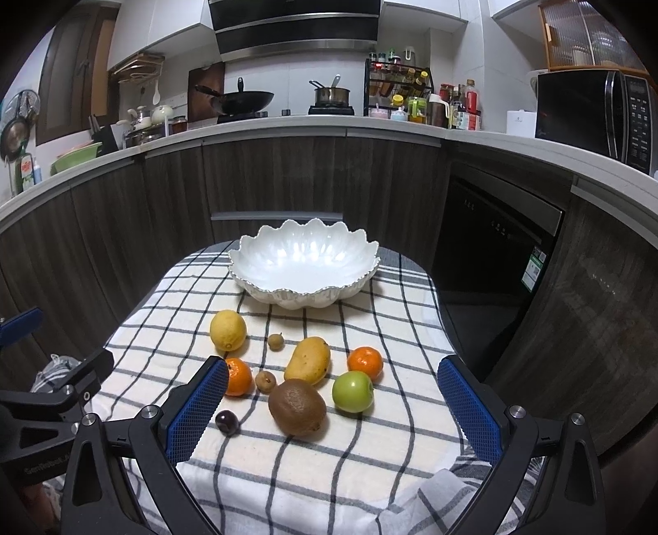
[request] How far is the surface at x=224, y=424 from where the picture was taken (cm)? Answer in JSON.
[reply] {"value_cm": 22.4}
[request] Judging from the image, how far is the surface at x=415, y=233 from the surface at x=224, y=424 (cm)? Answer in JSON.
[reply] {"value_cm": 97.1}
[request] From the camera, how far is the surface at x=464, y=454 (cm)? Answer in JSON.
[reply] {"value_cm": 21.0}
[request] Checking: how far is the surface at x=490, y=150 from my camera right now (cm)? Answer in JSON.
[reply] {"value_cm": 51.1}
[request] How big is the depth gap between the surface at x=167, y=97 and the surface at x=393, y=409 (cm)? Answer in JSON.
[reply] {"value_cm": 80.3}
